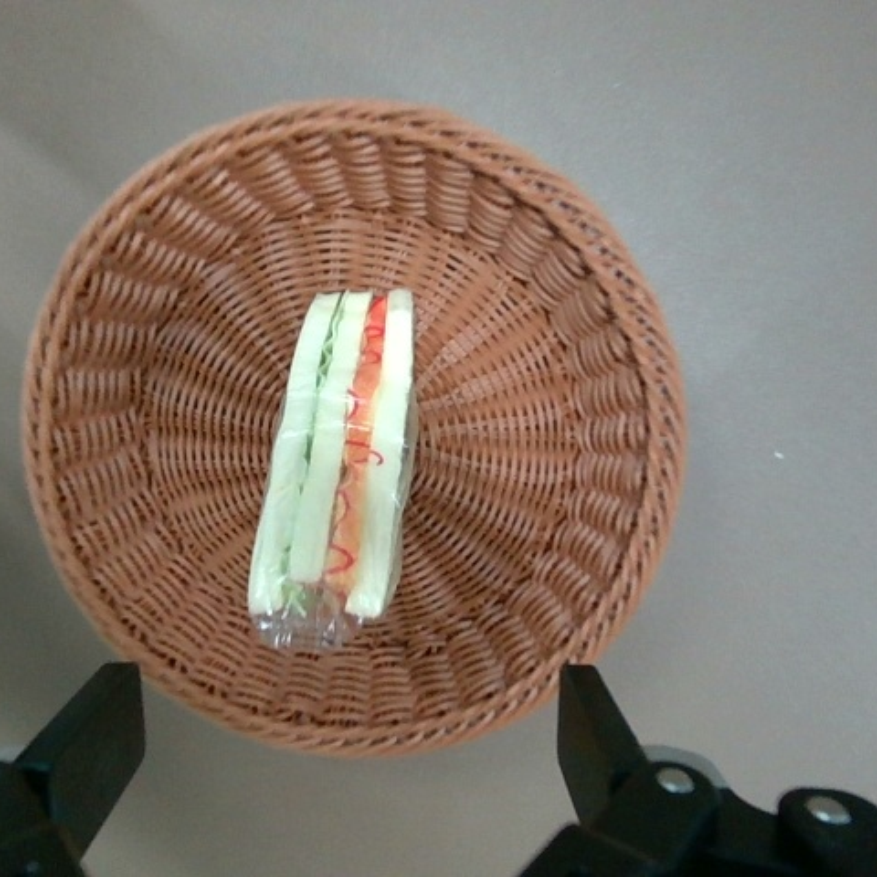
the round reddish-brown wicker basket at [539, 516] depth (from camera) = 351 mm
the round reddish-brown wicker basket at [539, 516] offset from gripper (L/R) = right 78 mm
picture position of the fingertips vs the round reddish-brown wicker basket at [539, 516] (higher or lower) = lower
